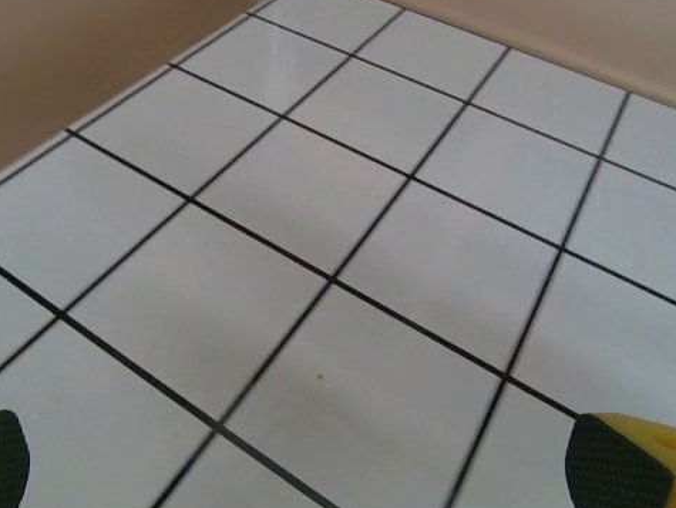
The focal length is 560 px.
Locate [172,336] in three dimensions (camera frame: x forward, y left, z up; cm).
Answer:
(27.5, 8.2, -4.1)

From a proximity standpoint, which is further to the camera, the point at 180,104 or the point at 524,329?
the point at 180,104

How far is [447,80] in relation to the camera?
445 millimetres

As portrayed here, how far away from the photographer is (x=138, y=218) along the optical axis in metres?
0.319

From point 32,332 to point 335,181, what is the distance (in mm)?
194

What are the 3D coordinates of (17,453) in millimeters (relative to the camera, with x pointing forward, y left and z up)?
(89, 53, -33)

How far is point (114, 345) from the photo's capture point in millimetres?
268

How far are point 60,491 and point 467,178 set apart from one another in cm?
29.0

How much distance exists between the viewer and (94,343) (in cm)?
26.7

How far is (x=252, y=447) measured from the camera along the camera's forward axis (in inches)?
9.73

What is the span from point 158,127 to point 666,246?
33.1 centimetres

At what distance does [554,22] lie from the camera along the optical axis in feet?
1.586

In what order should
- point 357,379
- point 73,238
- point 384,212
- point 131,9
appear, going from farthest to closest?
point 131,9 → point 384,212 → point 73,238 → point 357,379

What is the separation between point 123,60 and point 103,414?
0.947 ft

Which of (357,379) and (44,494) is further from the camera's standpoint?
(357,379)

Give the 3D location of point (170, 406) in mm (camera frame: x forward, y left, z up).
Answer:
(253, 77, -69)

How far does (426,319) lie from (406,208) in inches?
3.14

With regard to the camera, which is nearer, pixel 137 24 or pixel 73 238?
pixel 73 238

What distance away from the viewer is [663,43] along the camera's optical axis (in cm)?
45.7

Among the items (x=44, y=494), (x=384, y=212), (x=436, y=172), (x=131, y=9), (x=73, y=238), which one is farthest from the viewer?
(x=131, y=9)

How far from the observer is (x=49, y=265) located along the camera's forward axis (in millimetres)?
290

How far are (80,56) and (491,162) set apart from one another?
29.9 cm

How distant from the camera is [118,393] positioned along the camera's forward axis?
253mm
